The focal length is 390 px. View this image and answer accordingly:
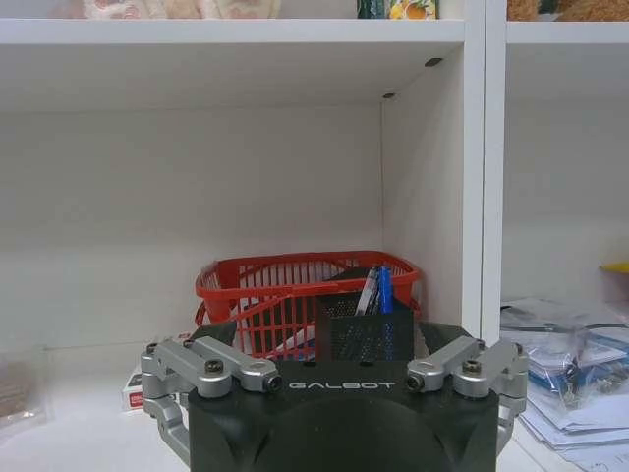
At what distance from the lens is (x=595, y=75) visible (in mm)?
443

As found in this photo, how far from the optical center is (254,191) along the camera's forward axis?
21.53 inches

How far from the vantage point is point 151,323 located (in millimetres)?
554

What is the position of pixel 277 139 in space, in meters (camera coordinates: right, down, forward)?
(-0.045, -0.141, 0.541)

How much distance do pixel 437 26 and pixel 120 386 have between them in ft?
1.577

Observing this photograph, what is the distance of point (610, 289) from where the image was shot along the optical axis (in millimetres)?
644

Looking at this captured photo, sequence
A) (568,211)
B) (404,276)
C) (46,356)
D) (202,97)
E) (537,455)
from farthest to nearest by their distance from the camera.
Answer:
(568,211) → (46,356) → (202,97) → (404,276) → (537,455)

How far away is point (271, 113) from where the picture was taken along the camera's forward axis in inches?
21.10

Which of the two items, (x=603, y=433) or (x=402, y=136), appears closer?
(x=603, y=433)

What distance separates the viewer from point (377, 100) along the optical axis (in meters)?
0.530

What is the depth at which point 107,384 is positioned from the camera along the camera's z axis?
0.436 m

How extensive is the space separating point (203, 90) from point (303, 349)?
30.6cm

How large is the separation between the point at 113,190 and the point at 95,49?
10.34 inches

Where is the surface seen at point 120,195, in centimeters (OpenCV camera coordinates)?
(-25.9, -6.1, 52.7)

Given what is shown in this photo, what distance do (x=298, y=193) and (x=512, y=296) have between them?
387 mm

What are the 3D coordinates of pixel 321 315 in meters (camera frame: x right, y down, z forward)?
(0.010, 0.067, 0.344)

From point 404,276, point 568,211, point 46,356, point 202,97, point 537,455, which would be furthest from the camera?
point 568,211

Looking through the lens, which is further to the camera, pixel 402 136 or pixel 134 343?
pixel 134 343

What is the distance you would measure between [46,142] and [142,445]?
409 mm

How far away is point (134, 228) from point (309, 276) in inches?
9.99

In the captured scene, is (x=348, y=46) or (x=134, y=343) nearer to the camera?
(x=348, y=46)

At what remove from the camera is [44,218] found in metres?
0.519

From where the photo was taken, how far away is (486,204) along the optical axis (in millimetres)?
342
